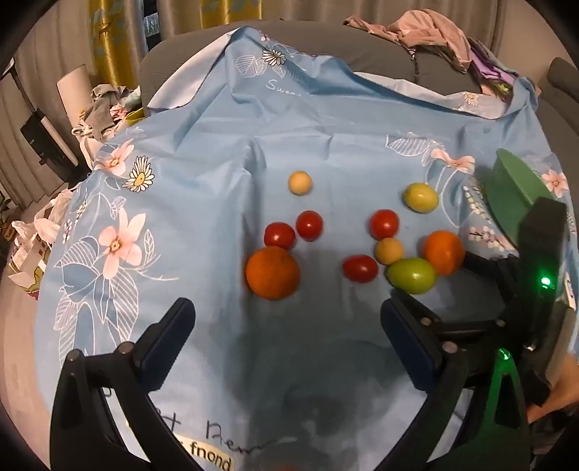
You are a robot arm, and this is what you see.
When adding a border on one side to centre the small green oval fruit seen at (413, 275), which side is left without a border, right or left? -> left
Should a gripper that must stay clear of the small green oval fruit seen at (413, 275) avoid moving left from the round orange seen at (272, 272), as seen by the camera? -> no
